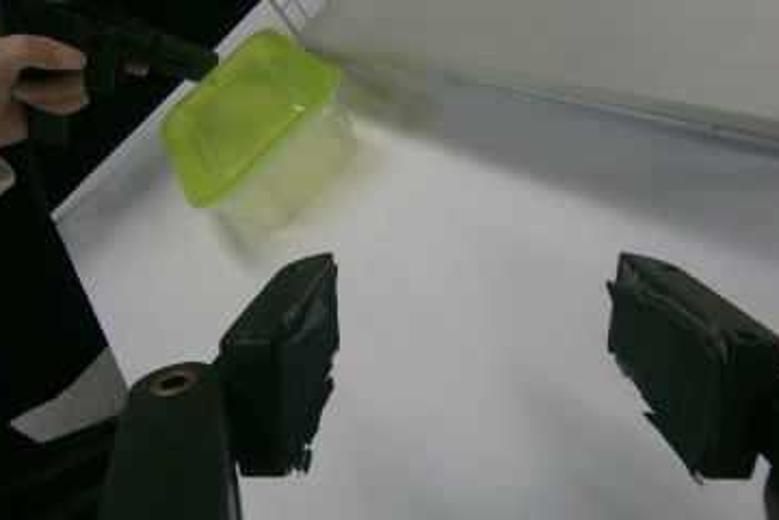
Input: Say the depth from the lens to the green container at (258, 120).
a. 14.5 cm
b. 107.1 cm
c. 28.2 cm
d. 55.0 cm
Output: c. 28.2 cm
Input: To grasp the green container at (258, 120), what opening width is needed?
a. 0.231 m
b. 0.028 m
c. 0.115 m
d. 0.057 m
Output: c. 0.115 m
